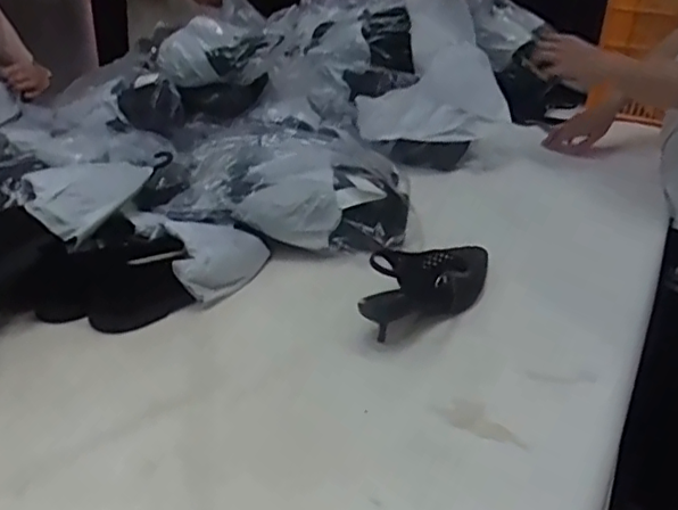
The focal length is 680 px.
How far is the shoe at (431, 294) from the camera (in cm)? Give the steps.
Edges: (359, 301), (475, 301)
Physical size across the line of sight ≈ 15.4 cm
Size in pixels = 475 - 359 = 116 px
Depth = focal length × physical size / size in pixels = 680 × 15.4 / 116 = 90.3 cm
